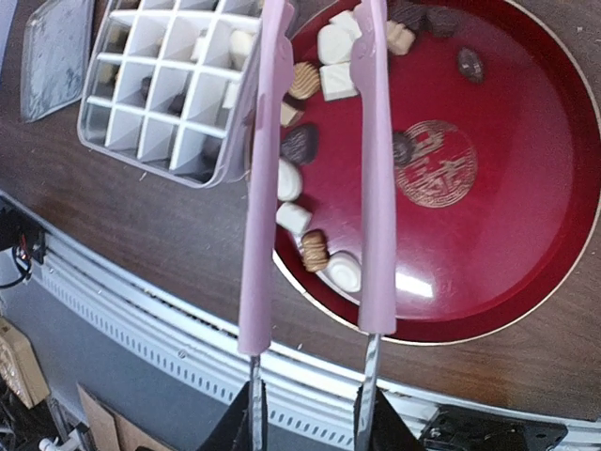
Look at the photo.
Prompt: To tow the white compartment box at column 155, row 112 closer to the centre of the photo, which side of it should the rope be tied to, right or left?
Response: right

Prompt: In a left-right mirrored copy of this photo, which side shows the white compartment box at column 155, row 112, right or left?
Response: right

